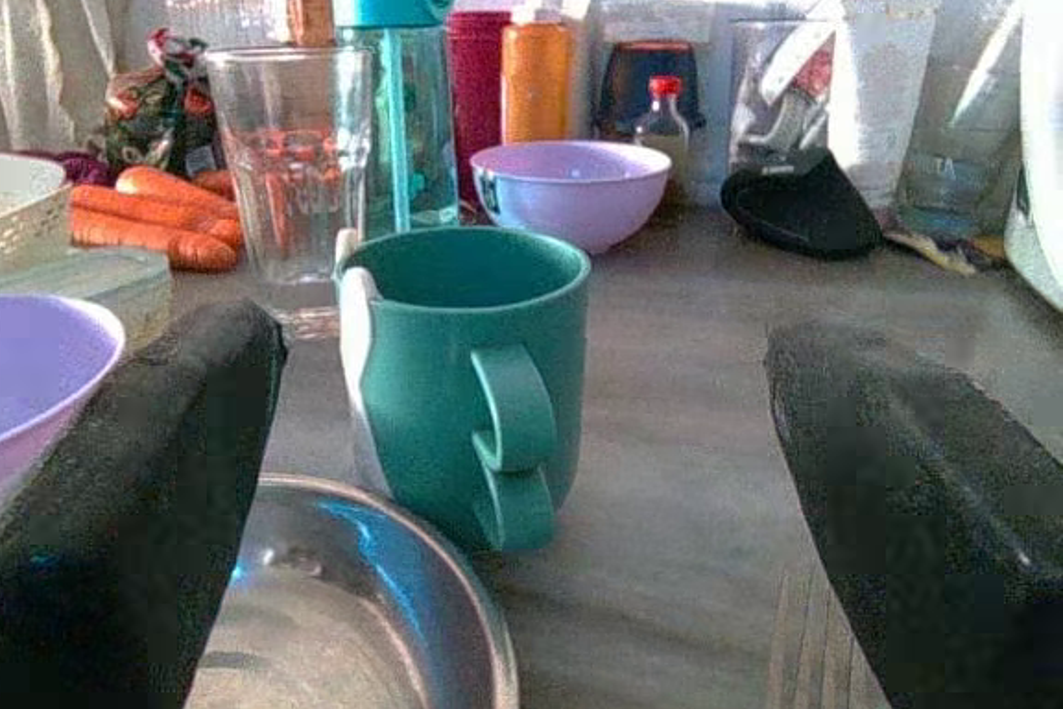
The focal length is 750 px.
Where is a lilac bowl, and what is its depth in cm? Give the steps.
Position in the image: (580, 192)
Opposite edges: (478, 196), (661, 196)
Span in the image = 661 - 478 = 183 px
Actual span: about 12.2 cm
Distance from the camera = focal length * actual span / span in the image = 750 * 12.2 / 183 = 50.0 cm
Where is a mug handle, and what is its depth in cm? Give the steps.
Position in the image: (515, 512)
Opposite edges: (512, 346), (517, 549)
Span in the image = sqrt((517 - 512)^2 + (549 - 346)^2) = 203 px
Actual span: about 5.3 cm
Distance from the camera = focal length * actual span / span in the image = 750 * 5.3 / 203 = 19.6 cm
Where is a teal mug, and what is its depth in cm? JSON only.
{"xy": [462, 318], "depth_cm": 19.9}
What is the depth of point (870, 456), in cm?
7.4
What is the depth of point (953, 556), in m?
0.063
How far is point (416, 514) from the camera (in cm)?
22.5
